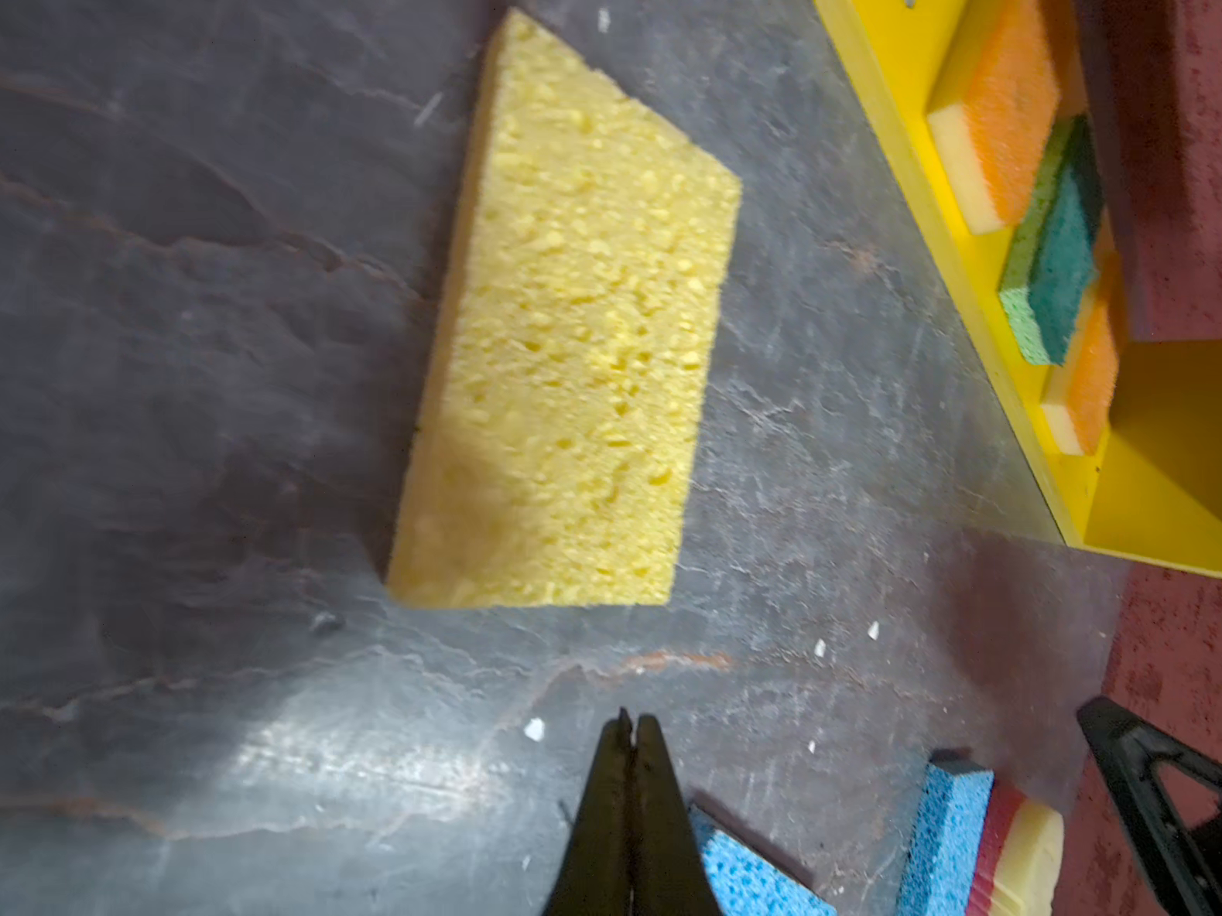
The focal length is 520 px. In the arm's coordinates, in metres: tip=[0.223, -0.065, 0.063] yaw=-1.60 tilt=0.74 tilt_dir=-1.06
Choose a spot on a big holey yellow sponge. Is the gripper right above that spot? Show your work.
Big holey yellow sponge: at (551, 459)
Where the gripper would land: (495, 636)
Error right in the image ≈ 0.008 m
Error up in the image ≈ 0.045 m
Image right, in the arm's axes = (cos(yaw), sin(yaw)) = (cos(-1.60), sin(-1.60)) = (-0.029, -1.000)
Image up, in the arm's axes = (-sin(yaw), cos(yaw)) = (1.000, -0.029)
Move = error right × image right + error up × image up = 0.008 × (-0.029, -1.000) + 0.045 × (1.000, -0.029) = (0.045, -0.009) m
Goal = tip + move = (0.223, -0.065) + (0.045, -0.009) = (0.268, -0.074) m
Distance to move = √(0.045² + (-0.009)²) = 0.046 m
Lined up (within 0.02 m)? 0.046 ≥ 0.02, so no
